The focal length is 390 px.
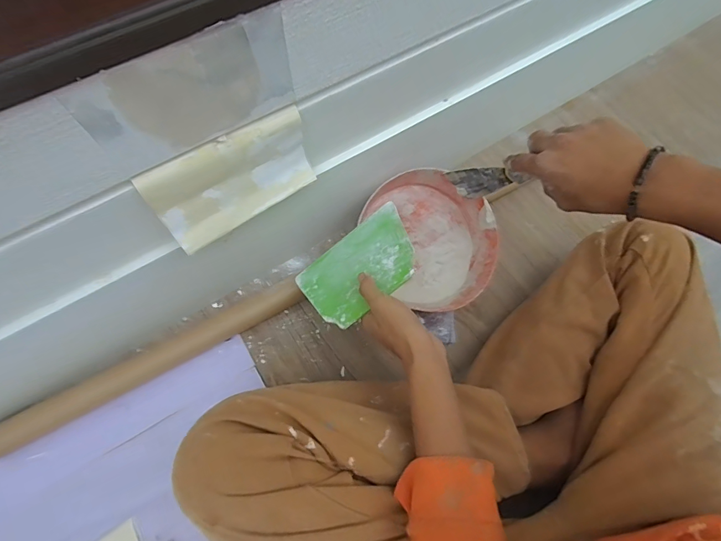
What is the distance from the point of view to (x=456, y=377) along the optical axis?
1.890 feet

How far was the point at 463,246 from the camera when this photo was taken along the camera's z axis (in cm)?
64.1

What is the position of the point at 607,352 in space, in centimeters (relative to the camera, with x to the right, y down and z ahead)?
(30.2, 10.0, 47.5)

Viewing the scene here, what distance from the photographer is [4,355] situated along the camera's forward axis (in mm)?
497

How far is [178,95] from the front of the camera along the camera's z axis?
31.0 centimetres

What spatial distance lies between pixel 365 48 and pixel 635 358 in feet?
1.480

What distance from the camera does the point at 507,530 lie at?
0.398 m

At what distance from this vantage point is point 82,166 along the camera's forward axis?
322mm

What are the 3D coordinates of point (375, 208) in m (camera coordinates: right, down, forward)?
(0.023, -0.097, 0.602)

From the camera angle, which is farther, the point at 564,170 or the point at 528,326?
the point at 528,326

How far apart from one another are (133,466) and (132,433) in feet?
0.139

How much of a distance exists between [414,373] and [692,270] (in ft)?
1.216

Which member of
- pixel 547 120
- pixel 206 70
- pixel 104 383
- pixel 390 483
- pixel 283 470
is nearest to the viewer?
pixel 206 70

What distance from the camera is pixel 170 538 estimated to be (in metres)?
0.502

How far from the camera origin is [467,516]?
32.1cm

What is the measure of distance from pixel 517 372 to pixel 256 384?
1.186ft

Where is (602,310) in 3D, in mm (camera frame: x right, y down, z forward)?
(297, 49, 477)

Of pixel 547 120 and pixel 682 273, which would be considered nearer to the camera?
pixel 682 273

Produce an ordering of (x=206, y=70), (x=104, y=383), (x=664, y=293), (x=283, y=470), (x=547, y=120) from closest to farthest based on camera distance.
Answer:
(x=206, y=70) < (x=283, y=470) < (x=664, y=293) < (x=104, y=383) < (x=547, y=120)

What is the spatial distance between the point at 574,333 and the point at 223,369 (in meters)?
0.484

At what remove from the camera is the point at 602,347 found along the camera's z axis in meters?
0.483

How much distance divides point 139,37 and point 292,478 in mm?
358
